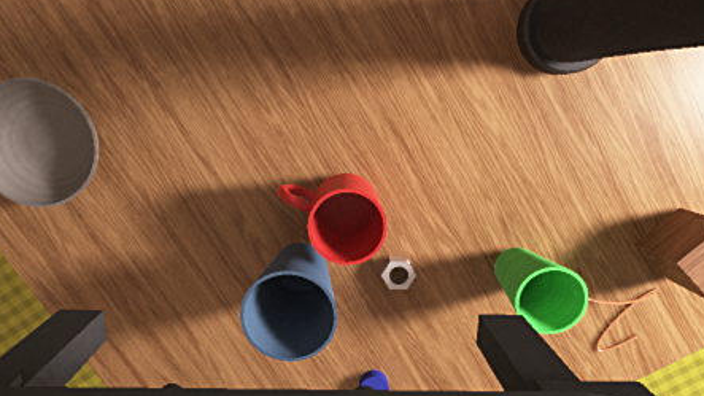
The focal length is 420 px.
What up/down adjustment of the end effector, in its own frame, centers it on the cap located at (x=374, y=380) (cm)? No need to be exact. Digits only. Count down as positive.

25

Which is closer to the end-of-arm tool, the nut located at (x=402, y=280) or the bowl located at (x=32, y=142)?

nut

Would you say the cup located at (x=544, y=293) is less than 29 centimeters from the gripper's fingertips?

no

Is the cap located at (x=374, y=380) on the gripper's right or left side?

right

